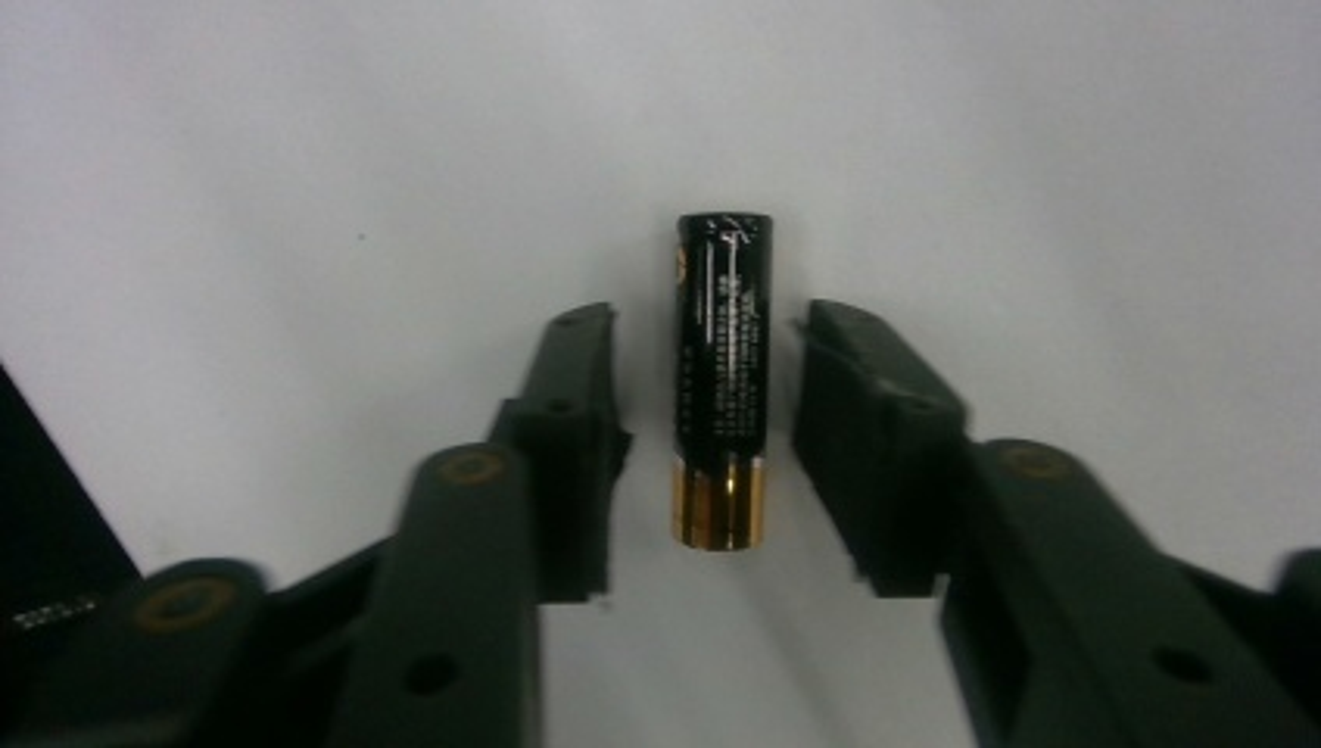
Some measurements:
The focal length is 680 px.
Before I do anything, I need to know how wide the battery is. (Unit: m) About 0.013 m
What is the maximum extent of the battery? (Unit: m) About 0.048 m
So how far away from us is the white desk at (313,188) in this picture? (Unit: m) About 0.109 m
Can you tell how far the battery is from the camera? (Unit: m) About 0.096 m
